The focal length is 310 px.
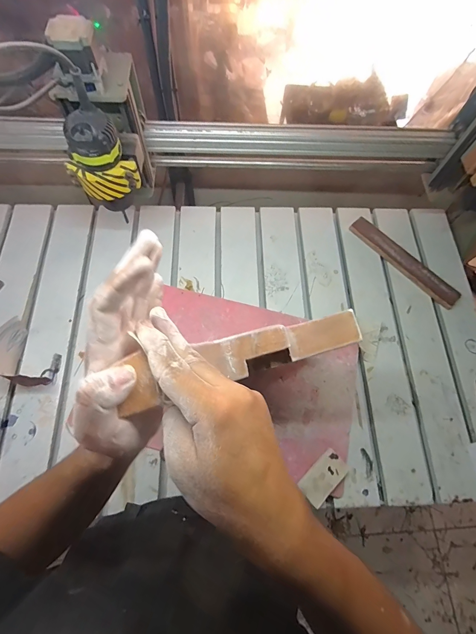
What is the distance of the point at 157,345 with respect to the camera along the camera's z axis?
212mm

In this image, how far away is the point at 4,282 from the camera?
0.704 meters

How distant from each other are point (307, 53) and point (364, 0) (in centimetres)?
39.3

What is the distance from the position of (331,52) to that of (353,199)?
5.254 ft

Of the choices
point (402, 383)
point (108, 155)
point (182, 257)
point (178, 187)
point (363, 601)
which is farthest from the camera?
point (178, 187)

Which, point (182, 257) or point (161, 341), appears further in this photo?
point (182, 257)

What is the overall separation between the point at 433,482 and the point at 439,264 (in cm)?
49.7

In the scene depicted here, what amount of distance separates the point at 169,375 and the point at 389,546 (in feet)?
4.801

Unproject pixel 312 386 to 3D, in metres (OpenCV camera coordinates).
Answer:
(0.152, 0.144, 0.639)

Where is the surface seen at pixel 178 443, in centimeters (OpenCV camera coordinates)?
(-3.9, 8.2, 20.1)

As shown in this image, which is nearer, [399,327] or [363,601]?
[363,601]

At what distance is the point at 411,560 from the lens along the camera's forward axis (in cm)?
119.7

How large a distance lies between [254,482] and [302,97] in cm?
109.7

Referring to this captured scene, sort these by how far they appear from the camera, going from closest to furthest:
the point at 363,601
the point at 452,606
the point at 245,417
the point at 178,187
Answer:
1. the point at 245,417
2. the point at 363,601
3. the point at 178,187
4. the point at 452,606

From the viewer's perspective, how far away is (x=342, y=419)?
62.3cm

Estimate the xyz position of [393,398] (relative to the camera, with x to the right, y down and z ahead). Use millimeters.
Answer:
(326, 170, 650)

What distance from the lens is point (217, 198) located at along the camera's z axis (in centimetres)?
98.3

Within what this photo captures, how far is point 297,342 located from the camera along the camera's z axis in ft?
1.330

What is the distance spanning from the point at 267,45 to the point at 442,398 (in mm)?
2530

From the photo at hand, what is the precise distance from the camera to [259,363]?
39.9 cm

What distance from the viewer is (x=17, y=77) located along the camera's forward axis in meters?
0.556

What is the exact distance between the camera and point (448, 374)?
0.675 meters

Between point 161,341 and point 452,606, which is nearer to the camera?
point 161,341
